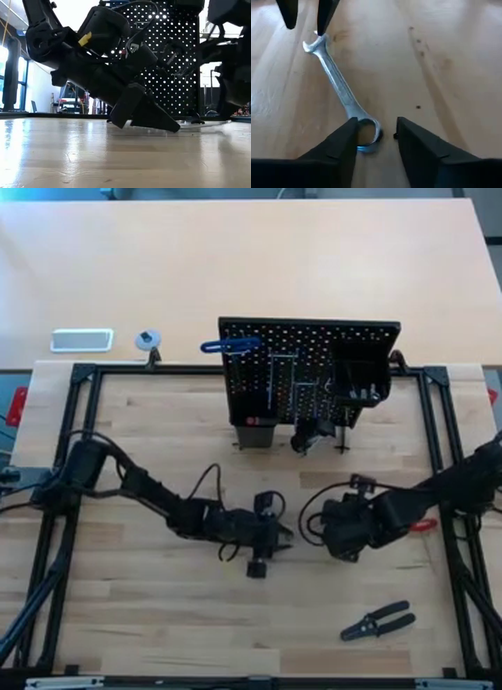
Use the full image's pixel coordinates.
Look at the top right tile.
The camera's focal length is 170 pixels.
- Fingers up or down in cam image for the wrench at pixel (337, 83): up
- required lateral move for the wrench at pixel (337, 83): left
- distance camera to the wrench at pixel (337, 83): 15 cm
